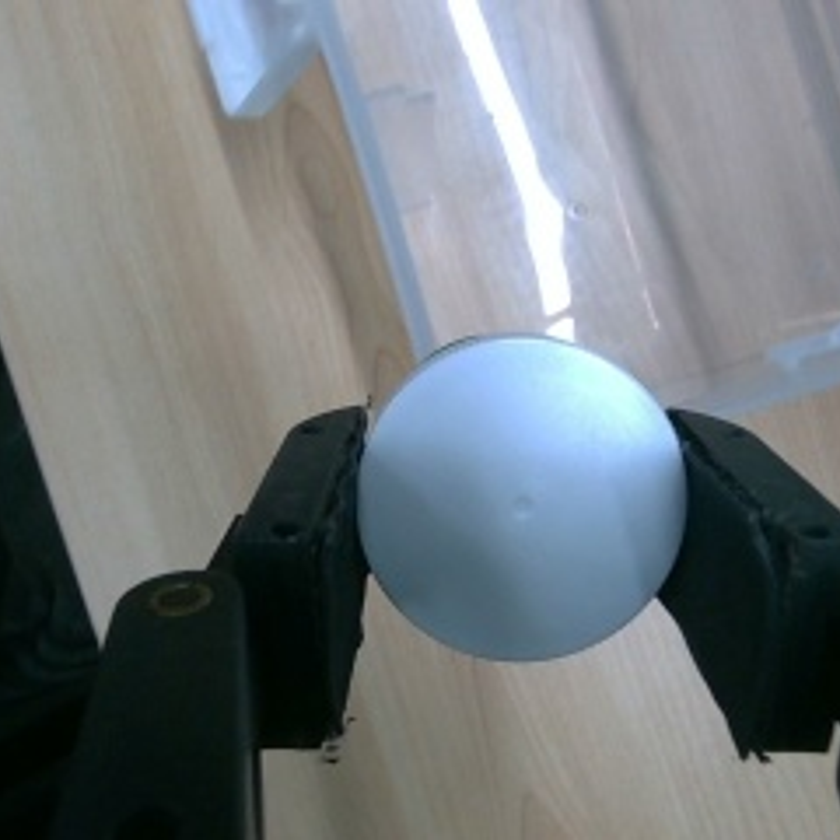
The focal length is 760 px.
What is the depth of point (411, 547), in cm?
8.9
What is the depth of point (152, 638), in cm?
6.3
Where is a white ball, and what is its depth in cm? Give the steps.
Location: (523, 467)
Opposite edges: (362, 498), (684, 498)
Size in the image = 684 - 362 = 322 px
Real size ~ 3.8 cm
Distance = focal length * real size / size in the image = 760 * 3.8 / 322 = 9.0 cm
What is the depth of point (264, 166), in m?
0.283
